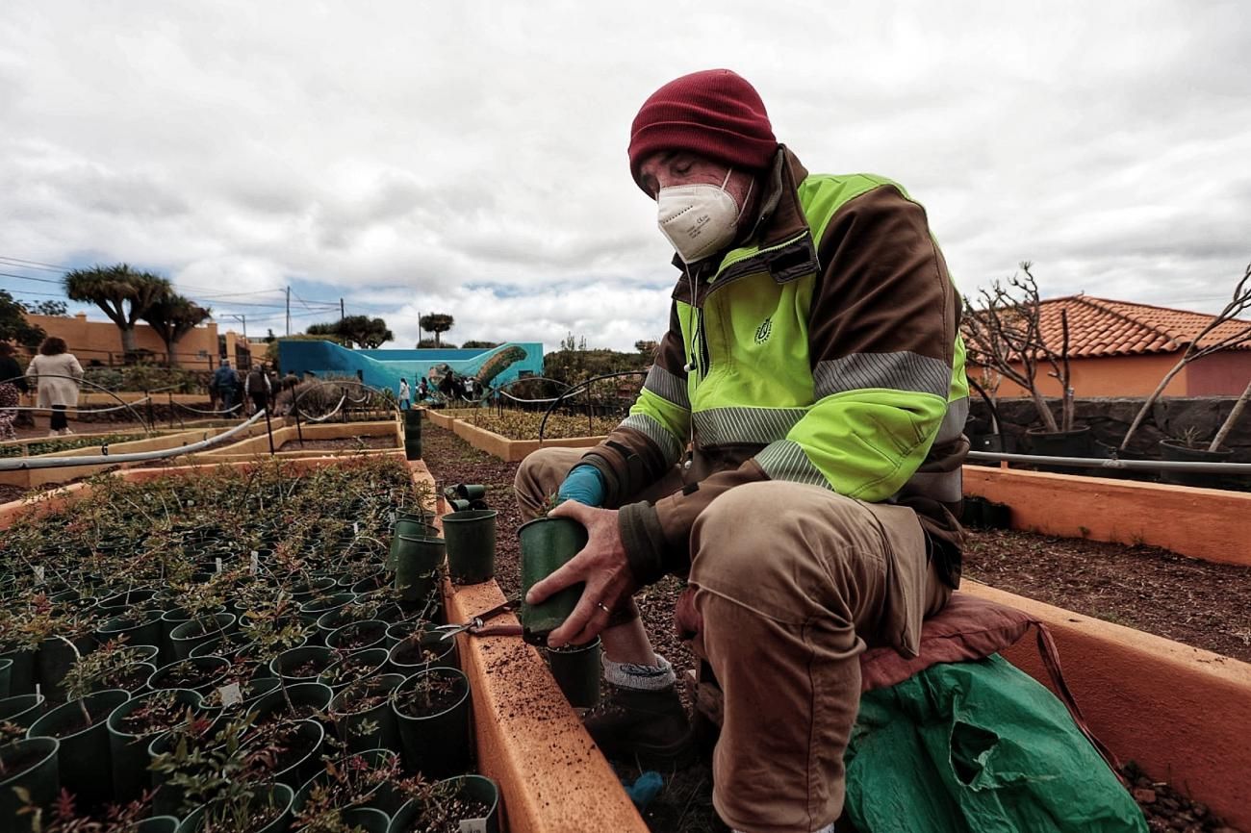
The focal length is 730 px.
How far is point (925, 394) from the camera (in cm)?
96.0
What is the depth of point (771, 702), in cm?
83.1
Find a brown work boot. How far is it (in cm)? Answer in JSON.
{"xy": [642, 727], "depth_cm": 122.5}
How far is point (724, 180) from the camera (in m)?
1.21
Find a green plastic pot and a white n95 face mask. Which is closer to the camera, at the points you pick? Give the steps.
Green plastic pot: pixel (541, 566), depth ≈ 108.2 cm
White n95 face mask: pixel (697, 217), depth ≈ 120.2 cm
Compare the depths: 108.2 < 120.2
Closer: green plastic pot
